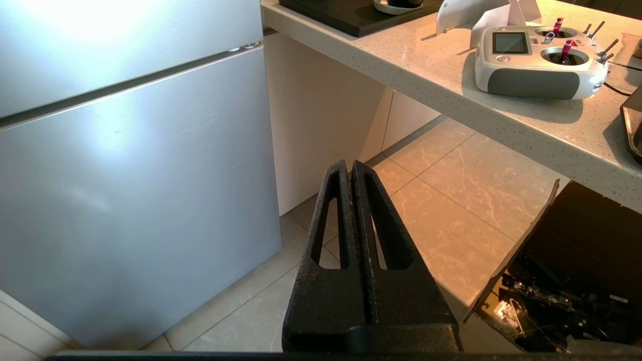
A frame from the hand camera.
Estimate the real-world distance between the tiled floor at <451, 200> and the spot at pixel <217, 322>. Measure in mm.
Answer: 1075 mm
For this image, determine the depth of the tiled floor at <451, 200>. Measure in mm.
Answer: 1447 mm
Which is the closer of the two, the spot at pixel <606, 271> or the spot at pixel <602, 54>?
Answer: the spot at pixel <602, 54>
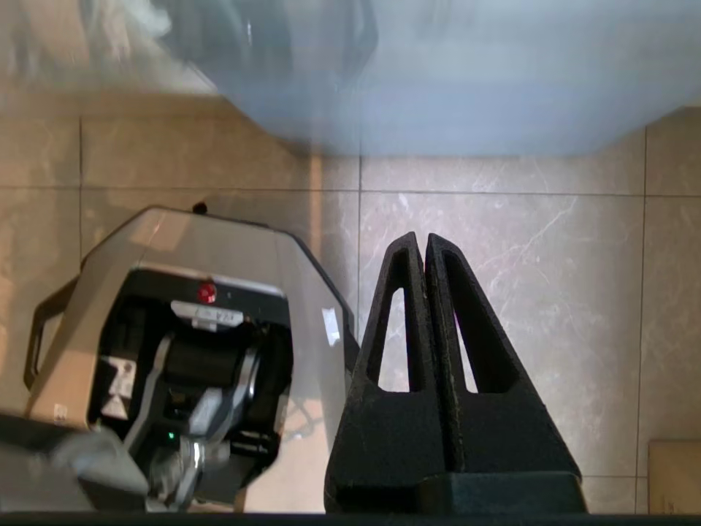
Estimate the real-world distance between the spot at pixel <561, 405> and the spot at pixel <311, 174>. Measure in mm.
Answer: 747 mm
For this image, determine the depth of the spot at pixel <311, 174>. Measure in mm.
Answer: 1040 mm
